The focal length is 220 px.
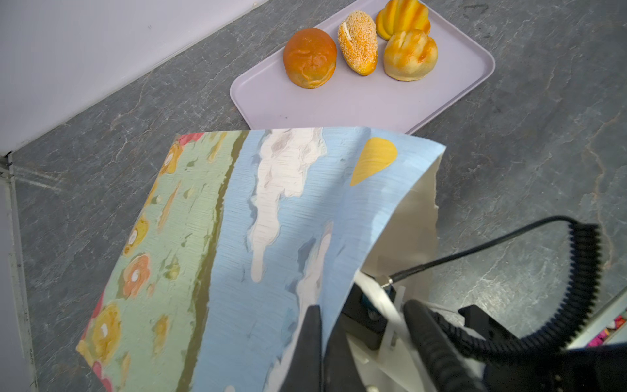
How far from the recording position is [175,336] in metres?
0.163

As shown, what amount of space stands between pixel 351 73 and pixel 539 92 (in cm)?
29.1

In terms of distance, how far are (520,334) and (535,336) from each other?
0.199 m

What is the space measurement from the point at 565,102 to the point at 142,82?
0.740 meters

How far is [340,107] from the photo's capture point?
36.8 centimetres

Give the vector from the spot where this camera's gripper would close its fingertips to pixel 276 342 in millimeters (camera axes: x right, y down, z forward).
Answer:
(-23, 29, 32)

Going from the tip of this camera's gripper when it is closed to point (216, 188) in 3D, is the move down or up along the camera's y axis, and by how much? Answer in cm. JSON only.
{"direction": "up", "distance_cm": 5.5}

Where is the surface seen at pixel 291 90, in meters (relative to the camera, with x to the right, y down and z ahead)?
(-0.046, -0.170, 0.390)

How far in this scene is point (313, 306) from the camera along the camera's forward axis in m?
0.090

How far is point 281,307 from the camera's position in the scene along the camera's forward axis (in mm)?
133

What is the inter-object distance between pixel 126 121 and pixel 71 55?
0.435 feet

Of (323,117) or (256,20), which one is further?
(256,20)

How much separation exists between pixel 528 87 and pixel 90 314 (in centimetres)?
73.2

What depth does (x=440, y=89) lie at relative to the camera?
357 mm

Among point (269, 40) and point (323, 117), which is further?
point (269, 40)

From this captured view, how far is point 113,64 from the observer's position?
17.12 inches

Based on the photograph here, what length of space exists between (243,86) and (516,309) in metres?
0.507

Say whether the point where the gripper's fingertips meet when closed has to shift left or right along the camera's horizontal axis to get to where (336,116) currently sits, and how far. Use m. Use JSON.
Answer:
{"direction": "right", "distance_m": 0.032}

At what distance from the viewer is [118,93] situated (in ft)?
1.448

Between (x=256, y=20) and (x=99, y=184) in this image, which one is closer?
(x=99, y=184)

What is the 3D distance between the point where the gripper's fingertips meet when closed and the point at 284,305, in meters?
0.044

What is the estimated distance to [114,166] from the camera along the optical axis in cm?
39.0

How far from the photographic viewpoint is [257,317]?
14.0cm

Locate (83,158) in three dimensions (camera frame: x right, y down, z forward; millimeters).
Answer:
(-429, -59, 402)

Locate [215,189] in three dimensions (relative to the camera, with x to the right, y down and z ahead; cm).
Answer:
(-9.3, -0.3, 20.0)

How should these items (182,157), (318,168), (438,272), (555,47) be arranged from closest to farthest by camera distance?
1. (318,168)
2. (182,157)
3. (438,272)
4. (555,47)

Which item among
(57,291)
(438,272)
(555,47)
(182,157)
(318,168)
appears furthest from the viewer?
(555,47)
